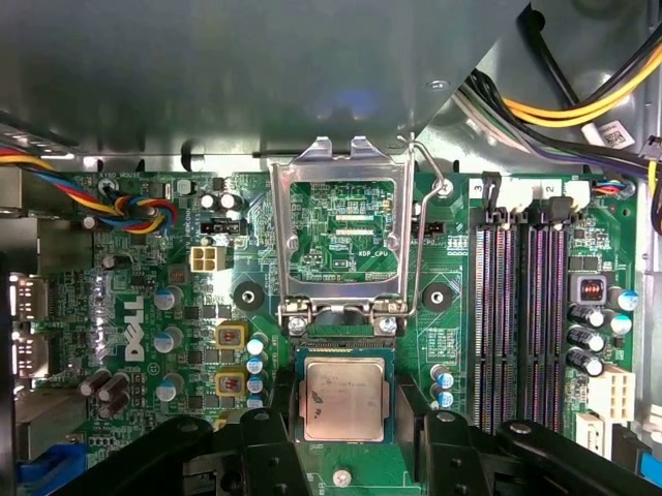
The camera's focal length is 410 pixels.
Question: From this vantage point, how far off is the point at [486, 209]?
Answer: Approximately 15.4cm

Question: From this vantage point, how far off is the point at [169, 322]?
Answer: Approximately 16.5cm

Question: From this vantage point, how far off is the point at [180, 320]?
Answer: Approximately 16.5cm

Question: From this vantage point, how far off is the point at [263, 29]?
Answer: Approximately 7.0cm

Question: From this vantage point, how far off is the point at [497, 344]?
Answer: Approximately 16.2cm

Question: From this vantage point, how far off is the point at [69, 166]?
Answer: Approximately 17.0cm

